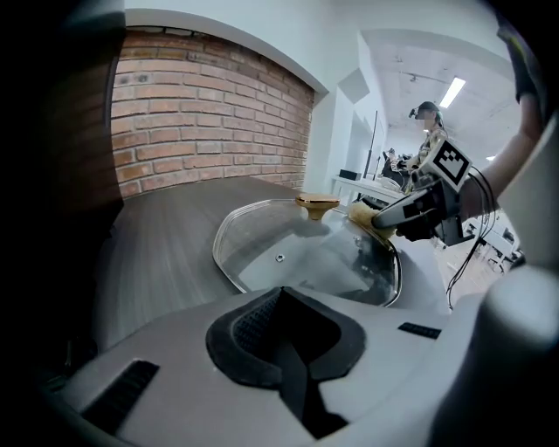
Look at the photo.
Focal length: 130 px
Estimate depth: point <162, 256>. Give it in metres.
0.144 metres
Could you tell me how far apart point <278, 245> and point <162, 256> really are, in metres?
0.167 metres
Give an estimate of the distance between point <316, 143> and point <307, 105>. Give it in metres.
0.311 metres
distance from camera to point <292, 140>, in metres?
0.835 metres
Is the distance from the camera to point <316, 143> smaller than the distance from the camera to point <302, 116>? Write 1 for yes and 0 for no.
0
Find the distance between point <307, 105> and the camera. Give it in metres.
0.791 metres
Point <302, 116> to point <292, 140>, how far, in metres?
0.218 metres
